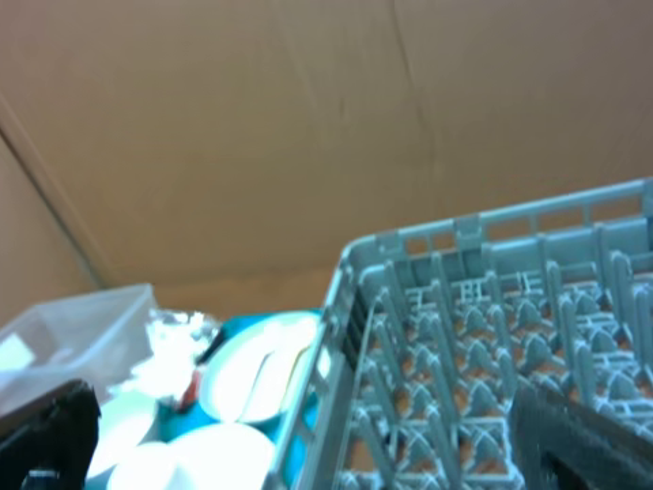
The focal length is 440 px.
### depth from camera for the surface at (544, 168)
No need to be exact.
0.58 meters.

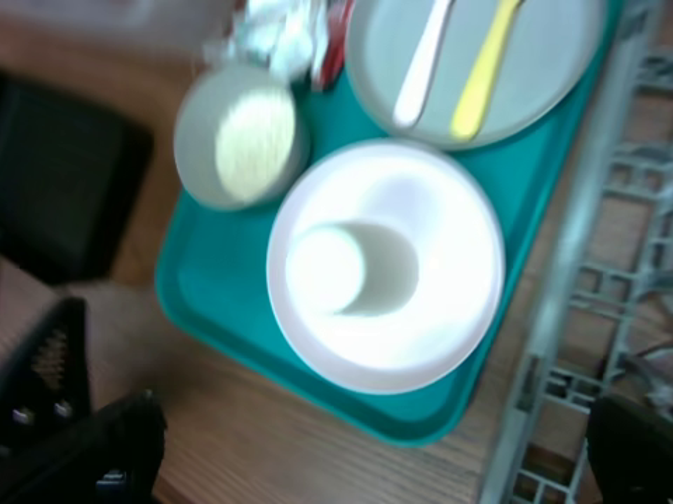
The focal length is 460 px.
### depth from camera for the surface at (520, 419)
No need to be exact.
0.22 meters.

